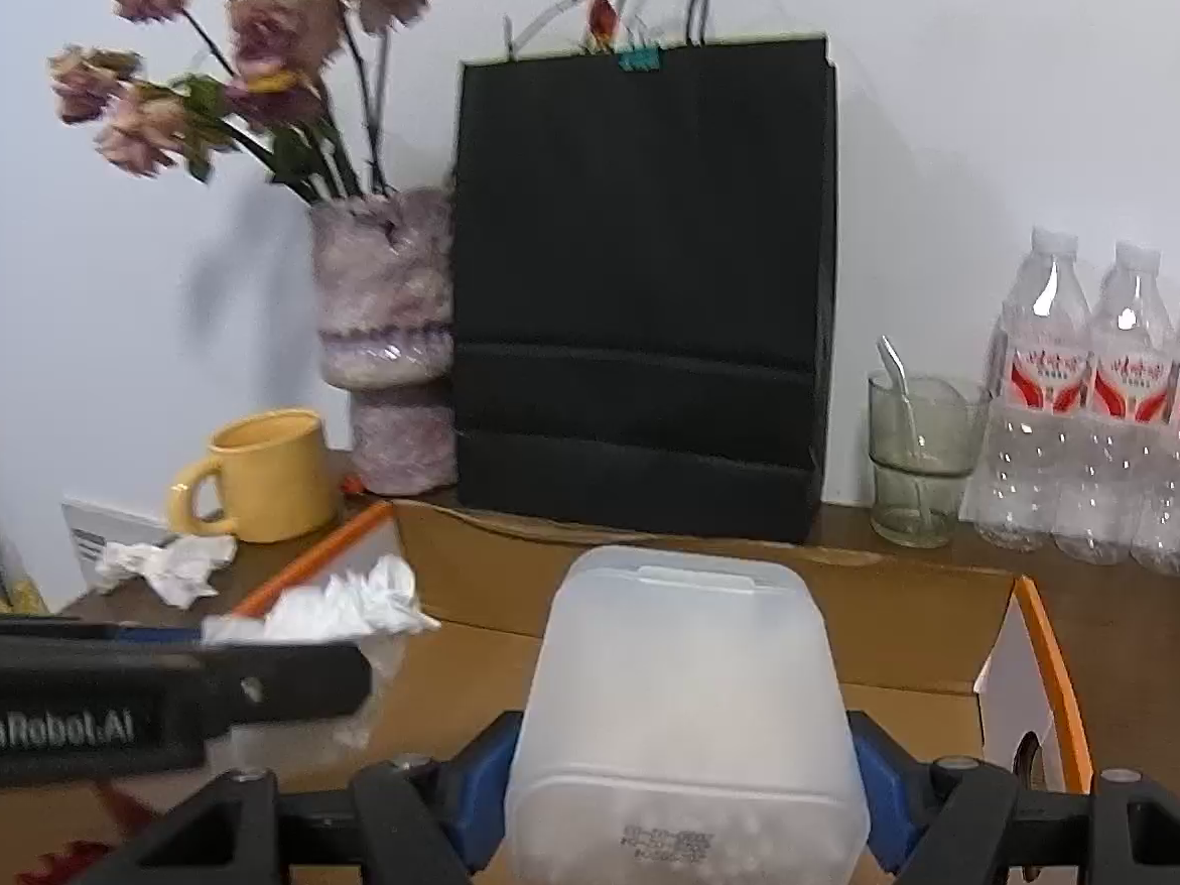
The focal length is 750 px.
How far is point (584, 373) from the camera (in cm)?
47.7
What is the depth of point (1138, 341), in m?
0.42
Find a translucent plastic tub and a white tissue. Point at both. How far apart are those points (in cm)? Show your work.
Translucent plastic tub: pixel (685, 784), depth ≈ 10.4 cm
White tissue: pixel (176, 571), depth ≈ 43.1 cm
Gap in the image plane ≈ 35.3 cm
Depth gap = 43.1 - 10.4 = 32.7 cm
Distance = √(gap in the image plane² + depth gap²) = √(35.3² + 32.7²) = 48.1 cm
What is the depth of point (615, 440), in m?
0.49
